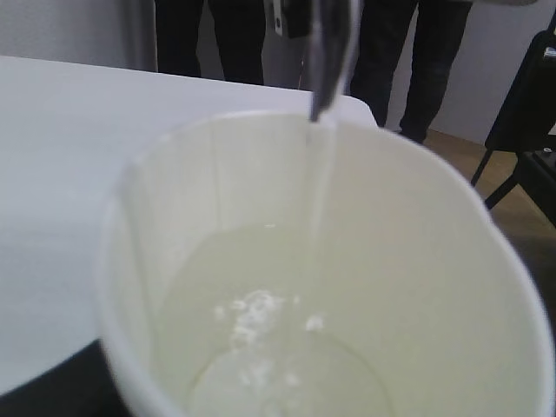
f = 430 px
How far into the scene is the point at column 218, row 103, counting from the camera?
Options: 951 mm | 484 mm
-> 484 mm
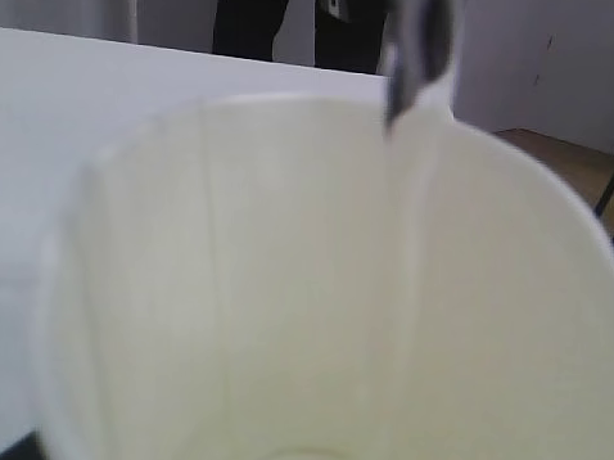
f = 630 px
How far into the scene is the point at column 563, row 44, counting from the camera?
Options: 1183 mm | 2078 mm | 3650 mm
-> 2078 mm
